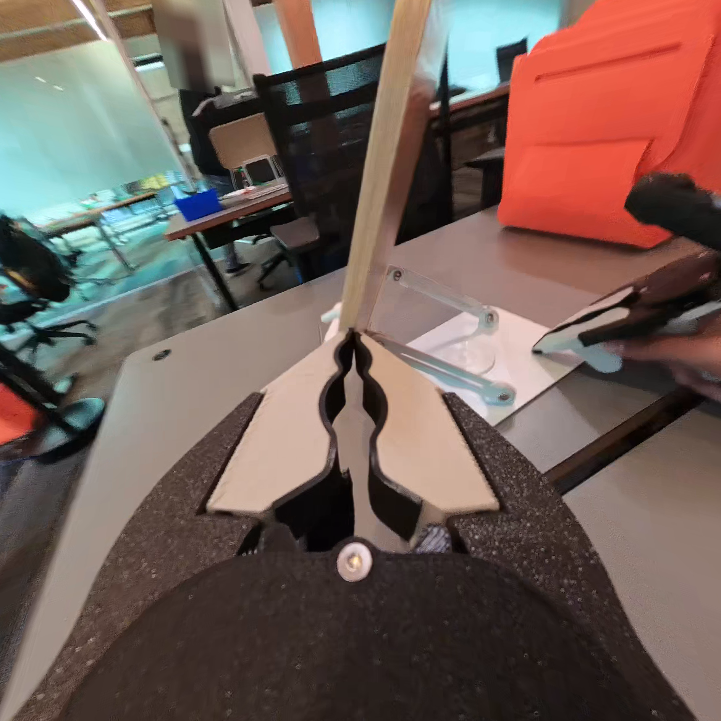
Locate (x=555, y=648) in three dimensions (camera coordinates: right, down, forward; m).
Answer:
(0.027, 0.040, 0.042)

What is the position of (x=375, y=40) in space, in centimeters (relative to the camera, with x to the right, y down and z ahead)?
(16.2, -335.6, 325.3)

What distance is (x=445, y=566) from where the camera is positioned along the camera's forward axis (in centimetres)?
5.1

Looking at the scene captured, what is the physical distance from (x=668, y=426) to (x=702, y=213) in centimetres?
16.9

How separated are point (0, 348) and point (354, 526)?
239.4 cm

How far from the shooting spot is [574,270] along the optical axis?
0.484m

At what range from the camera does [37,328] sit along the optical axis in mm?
2411

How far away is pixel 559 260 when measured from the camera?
1.701ft

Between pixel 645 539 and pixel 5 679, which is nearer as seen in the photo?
pixel 645 539

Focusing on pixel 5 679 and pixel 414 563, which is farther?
pixel 5 679

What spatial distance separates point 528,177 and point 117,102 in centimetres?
372.8

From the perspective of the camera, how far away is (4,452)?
5.326 feet

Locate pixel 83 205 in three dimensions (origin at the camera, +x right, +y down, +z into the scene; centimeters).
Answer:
(-325.3, -182.4, 361.5)

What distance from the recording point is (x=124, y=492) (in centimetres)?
34.3

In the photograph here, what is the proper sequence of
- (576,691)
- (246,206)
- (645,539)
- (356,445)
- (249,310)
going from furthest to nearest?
(246,206)
(249,310)
(356,445)
(645,539)
(576,691)

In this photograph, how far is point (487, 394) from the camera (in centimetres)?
32.2

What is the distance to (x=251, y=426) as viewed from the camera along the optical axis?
0.083m

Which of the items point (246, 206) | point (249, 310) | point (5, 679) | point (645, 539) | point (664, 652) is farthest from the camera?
point (246, 206)

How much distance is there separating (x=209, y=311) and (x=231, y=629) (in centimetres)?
274.8

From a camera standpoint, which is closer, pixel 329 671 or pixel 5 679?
pixel 329 671

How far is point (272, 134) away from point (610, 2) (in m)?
0.702

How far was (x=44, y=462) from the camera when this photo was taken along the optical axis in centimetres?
148.2

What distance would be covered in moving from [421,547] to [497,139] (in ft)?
13.222
